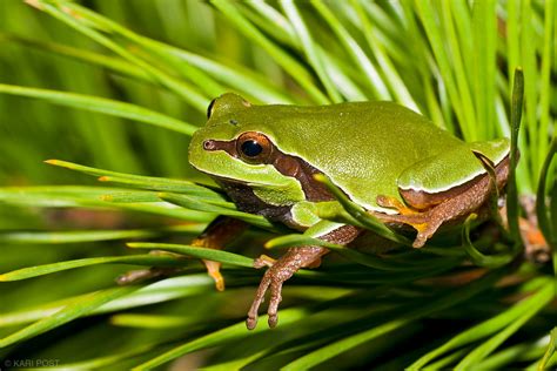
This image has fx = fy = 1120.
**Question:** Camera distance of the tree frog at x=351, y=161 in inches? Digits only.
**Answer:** 5.2

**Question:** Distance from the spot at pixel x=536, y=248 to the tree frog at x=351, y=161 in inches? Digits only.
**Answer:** 0.9

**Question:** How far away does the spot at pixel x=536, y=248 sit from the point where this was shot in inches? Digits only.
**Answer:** 5.0

